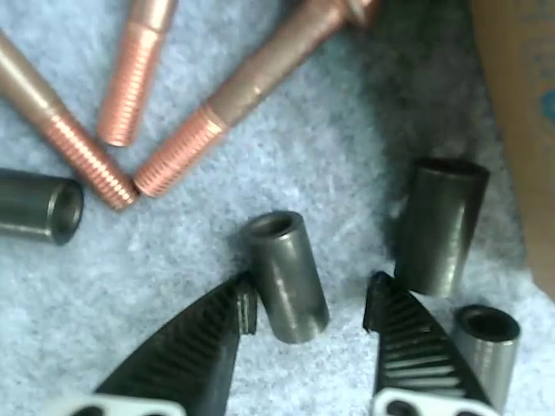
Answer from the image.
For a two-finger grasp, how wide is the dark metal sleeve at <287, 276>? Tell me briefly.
Best guess: 17 mm.
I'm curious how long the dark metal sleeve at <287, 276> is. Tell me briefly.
37 mm or so.
